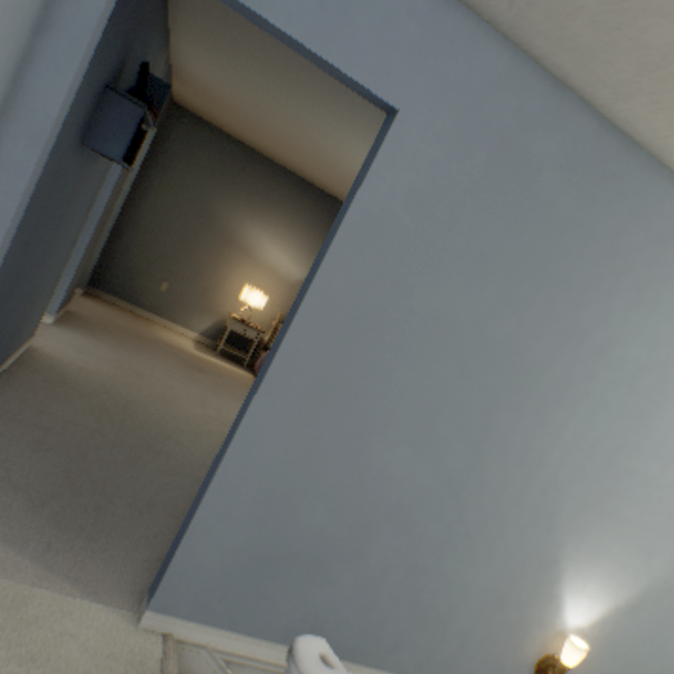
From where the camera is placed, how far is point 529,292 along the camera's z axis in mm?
2367

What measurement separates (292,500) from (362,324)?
28.7 inches

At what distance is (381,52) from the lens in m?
2.06

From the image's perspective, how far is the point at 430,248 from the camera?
2.23m

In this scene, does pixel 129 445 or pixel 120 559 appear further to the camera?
pixel 129 445

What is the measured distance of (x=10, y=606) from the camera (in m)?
2.07

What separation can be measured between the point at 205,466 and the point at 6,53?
9.53 feet

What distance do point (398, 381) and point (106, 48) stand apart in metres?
1.93

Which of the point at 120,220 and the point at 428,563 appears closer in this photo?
the point at 428,563

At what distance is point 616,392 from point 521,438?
48 cm

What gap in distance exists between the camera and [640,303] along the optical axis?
2503 millimetres

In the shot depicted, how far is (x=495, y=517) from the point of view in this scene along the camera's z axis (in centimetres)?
255

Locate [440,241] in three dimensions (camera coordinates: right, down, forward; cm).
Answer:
(38, -34, 224)

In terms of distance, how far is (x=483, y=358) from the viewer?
2379mm

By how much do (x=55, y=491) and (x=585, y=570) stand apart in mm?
2555

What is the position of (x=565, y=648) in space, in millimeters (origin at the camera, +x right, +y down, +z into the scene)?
(1085, 1483, 2711)

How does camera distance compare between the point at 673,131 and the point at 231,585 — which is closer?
the point at 673,131

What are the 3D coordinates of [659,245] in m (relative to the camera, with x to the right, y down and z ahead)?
(1.34, -0.37, 2.47)

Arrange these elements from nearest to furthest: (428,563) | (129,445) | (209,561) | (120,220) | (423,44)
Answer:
(423,44)
(209,561)
(428,563)
(129,445)
(120,220)

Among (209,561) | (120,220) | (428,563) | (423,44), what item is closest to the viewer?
(423,44)

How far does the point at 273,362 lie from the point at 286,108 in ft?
10.6

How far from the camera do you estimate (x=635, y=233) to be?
243 cm

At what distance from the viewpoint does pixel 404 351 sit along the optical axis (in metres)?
2.29
